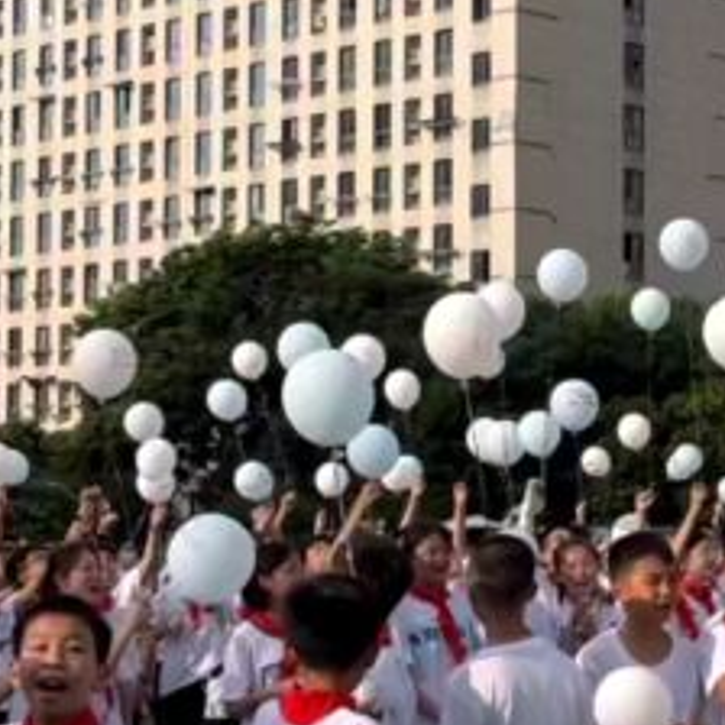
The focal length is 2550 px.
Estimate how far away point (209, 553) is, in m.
6.188
